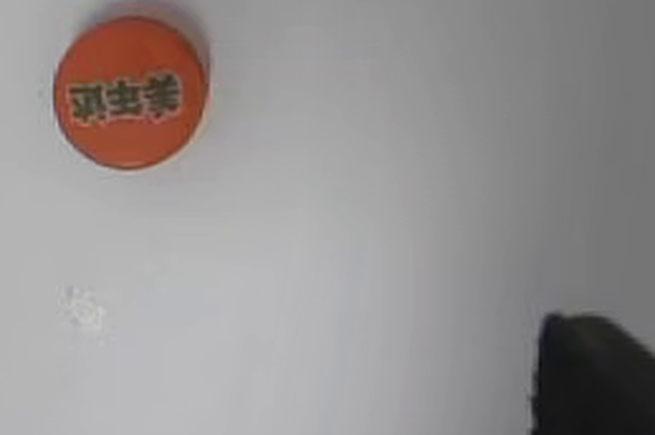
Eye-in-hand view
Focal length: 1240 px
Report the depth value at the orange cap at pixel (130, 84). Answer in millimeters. The orange cap at pixel (130, 84) sits about 234 mm away.
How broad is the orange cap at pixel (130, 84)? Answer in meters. Looks like 0.029 m.
